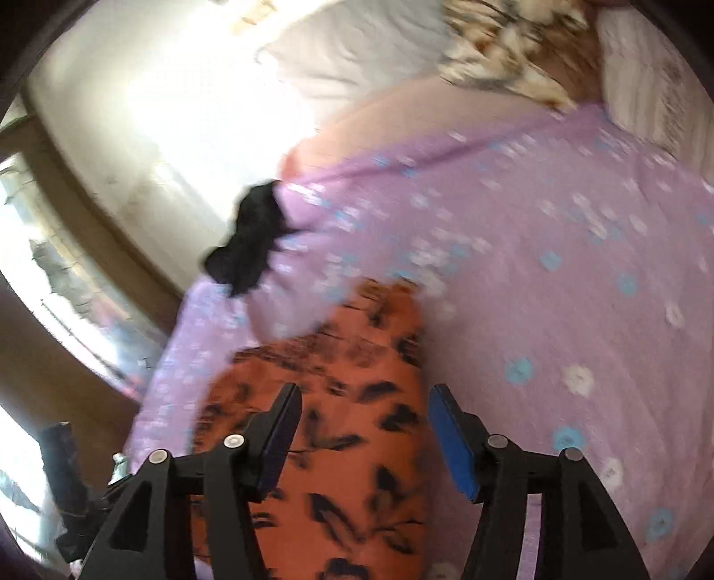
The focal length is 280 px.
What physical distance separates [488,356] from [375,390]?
9.8 centimetres

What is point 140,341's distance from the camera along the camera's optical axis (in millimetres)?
877

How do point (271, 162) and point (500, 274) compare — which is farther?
point (271, 162)

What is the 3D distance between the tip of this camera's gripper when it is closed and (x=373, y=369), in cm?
7.1

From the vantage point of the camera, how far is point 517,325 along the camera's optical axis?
0.207 metres

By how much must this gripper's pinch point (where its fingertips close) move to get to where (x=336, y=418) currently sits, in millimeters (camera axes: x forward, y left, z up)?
(51, 19, -36)

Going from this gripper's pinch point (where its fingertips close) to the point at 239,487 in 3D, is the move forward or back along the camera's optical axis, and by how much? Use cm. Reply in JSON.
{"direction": "back", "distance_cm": 7.1}

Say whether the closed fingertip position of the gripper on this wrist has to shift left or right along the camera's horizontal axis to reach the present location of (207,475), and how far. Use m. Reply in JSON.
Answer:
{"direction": "left", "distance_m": 0.043}

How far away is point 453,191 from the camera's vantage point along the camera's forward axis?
1.316ft

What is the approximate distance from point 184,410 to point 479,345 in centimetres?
48.4

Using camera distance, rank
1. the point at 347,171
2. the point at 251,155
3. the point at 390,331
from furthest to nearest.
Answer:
the point at 251,155 > the point at 347,171 > the point at 390,331

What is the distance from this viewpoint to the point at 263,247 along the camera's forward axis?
61.6 centimetres

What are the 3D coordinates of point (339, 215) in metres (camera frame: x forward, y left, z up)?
(0.531, 0.046, 0.201)

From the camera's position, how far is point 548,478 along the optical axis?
0.189 ft

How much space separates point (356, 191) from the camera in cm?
55.3

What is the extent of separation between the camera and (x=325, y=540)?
0.116 meters

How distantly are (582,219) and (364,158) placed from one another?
1.422ft

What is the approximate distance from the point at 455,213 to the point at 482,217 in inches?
1.91

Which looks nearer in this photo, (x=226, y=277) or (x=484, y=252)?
(x=484, y=252)

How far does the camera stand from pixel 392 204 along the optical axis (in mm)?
477

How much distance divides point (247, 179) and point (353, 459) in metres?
0.973

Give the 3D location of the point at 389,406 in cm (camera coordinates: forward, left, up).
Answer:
(17.1, -1.8, -6.0)

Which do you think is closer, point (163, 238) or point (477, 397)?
point (477, 397)

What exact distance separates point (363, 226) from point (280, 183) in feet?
1.025

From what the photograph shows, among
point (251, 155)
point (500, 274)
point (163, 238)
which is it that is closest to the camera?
point (500, 274)

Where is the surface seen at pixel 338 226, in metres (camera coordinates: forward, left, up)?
(0.521, 0.046, 0.172)

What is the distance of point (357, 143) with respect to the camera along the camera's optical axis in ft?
1.672
